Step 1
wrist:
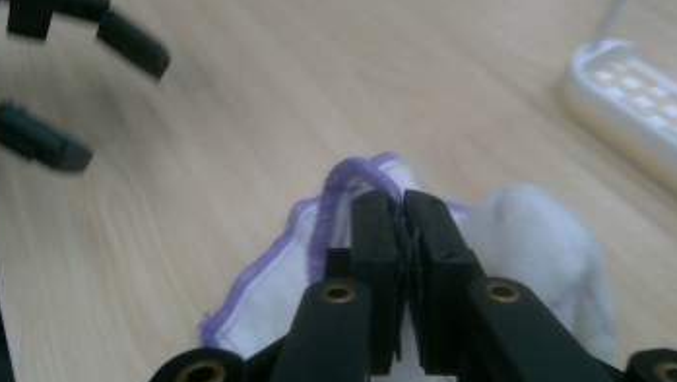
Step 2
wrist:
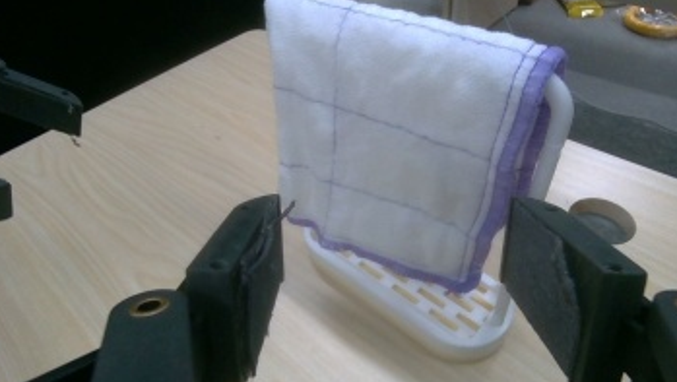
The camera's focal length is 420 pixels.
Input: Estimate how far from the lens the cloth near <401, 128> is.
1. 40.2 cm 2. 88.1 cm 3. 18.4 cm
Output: 3.
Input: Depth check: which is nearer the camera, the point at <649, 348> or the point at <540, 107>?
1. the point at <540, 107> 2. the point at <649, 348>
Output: 2.
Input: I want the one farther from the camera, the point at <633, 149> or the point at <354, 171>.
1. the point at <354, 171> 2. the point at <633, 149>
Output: 2.
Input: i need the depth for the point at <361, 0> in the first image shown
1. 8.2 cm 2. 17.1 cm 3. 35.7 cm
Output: 3.
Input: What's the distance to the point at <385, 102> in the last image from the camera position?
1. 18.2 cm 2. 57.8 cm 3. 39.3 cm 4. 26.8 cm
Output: 1.
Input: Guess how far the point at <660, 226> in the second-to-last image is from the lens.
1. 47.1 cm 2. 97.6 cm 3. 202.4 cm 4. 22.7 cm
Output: 4.
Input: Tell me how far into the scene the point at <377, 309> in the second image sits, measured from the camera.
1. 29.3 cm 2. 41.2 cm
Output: 1.
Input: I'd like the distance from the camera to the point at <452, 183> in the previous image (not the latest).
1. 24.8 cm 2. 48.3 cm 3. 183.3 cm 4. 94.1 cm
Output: 1.
